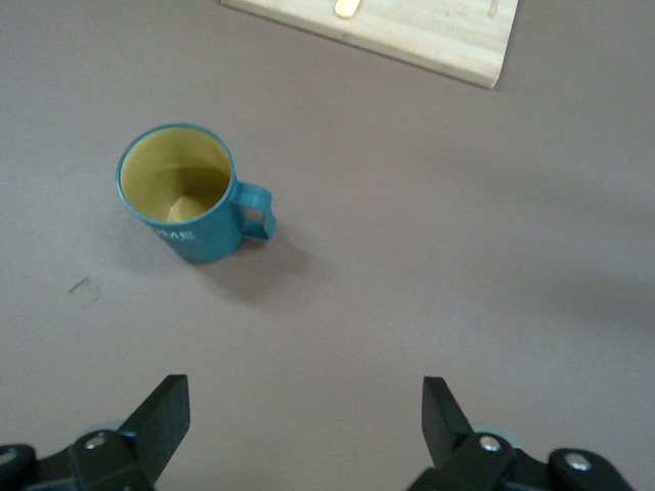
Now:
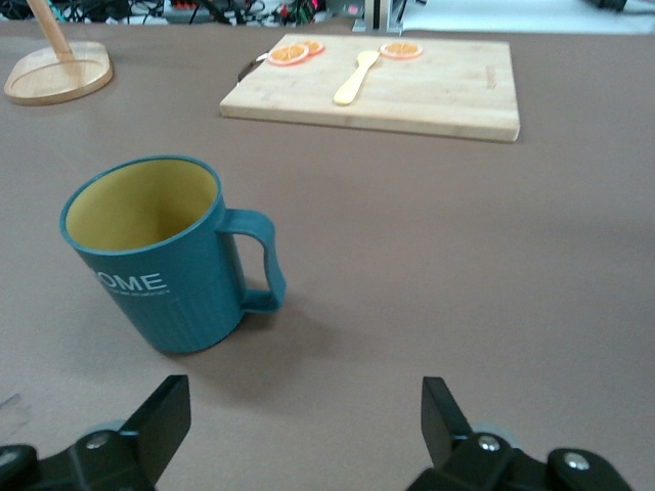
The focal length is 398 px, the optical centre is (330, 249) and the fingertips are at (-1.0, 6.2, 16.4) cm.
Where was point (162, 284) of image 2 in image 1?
[192, 235]
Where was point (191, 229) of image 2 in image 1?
[214, 208]
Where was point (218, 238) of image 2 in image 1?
[231, 206]
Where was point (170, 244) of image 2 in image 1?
[201, 219]
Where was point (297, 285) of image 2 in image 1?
[284, 213]
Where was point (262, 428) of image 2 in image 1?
[255, 320]
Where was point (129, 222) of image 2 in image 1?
[163, 177]
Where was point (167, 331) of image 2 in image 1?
[191, 252]
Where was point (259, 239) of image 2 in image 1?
[259, 210]
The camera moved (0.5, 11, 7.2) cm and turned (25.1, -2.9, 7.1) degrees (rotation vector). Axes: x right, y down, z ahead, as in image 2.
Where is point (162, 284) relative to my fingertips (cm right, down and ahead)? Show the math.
Match in image 1: (192, 235)
Lens distortion: small
Without the rotation = (192, 235) rotated by (-25.1, 2.9, -7.1) degrees = (213, 435)
Disparity in y = 435 - 284 = 151 px
Pixels from centre = 435 - 249 = 186 px
Depth = (focal length × move down - pixels from centre × move ahead) / disparity = (398 × 11 - 186 × 7.2) / 151 = (4378 - 1339.2) / 151 = 3038.8 / 151 = 20.1 cm
Right of the camera = (x - centre x) × depth / focal length = (162 - 330) × 20.1 / 398 = -8.5 cm
Down from the camera = (y - centre y) × depth / focal length = (284 - 249) × 20.1 / 398 = 1.8 cm
From the fingertips = (right, down, depth) - fingertips = (-8.5, 1.8, 20.1) - (-1.0, 6.2, 16.4) = (-7.5, -4.4, 3.7) cm
Is that point where the fingertips would close? no
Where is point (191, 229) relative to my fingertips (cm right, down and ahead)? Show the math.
Match in image 1: (214, 208)
Lens distortion: small
Without the rotation = (214, 208) rotated by (-25.1, 2.9, -7.1) degrees = (236, 401)
Disparity in y = 401 - 229 = 172 px
Pixels from centre = 401 - 249 = 152 px
Depth = (focal length × move down - pixels from centre × move ahead) / disparity = (398 × 11 - 152 × 7.2) / 172 = (4378 - 1094.4) / 172 = 3283.6 / 172 = 19.1 cm
Right of the camera = (x - centre x) × depth / focal length = (191 - 330) × 19.1 / 398 = -6.7 cm
Down from the camera = (y - centre y) × depth / focal length = (229 - 249) × 19.1 / 398 = -1.0 cm
From the fingertips = (right, down, depth) - fingertips = (-6.7, -1.0, 19.1) - (-1.0, 6.2, 16.4) = (-5.7, -7.2, 2.7) cm
Is that point where the fingertips would close? no
